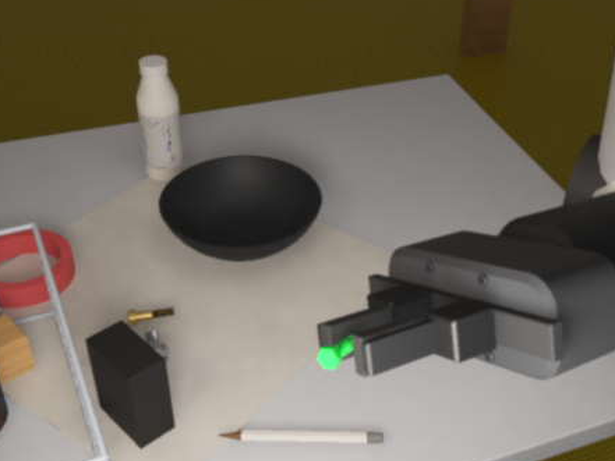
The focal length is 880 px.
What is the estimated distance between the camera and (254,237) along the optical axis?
96.9 cm

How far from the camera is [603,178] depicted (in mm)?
788

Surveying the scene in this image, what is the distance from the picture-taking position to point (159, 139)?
1031mm

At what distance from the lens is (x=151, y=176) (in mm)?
1068

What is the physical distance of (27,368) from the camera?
816 millimetres

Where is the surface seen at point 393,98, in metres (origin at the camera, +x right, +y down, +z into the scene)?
(0.123, -0.188, 1.237)

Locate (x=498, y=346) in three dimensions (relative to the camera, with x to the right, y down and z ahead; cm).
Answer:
(7.6, 4.6, 34.4)

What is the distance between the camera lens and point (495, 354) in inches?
13.64

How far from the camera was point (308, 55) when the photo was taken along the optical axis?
9.641 ft

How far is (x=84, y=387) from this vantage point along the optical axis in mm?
653

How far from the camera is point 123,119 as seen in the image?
102.19 inches

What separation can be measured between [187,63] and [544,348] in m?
2.676

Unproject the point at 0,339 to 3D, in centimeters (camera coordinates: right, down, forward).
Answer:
(-26.6, 9.5, 79.6)
